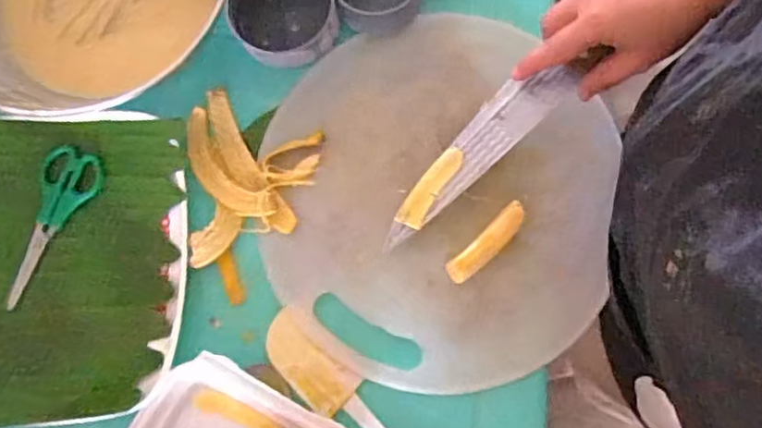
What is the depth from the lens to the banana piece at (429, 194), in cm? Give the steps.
Opposite edges: (457, 147), (403, 228)
Physical size parallel to the image plane ≈ 7.5 cm
Size in the image = sqrt((457 - 403)^2 + (228 - 147)^2) = 97 px
Focal length ≈ 640 px
Distance = focal length * physical size / size in the image = 640 * 7.5 / 97 = 49.5 cm
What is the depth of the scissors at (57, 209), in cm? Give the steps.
Opposite edges: (58, 147), (11, 312)
Physical size parallel to the image plane ≈ 13.8 cm
Size in the image = sqrt((58 - 11)^2 + (312 - 147)^2) = 172 px
Distance = focal length * physical size / size in the image = 640 * 13.8 / 172 = 51.3 cm
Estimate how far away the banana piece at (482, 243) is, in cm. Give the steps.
Opposite edges: (450, 280), (524, 209)
Physical size parallel to the image plane ≈ 7.9 cm
Size in the image = sqrt((524 - 450)^2 + (280 - 209)^2) = 103 px
Distance = focal length * physical size / size in the image = 640 * 7.9 / 103 = 49.1 cm
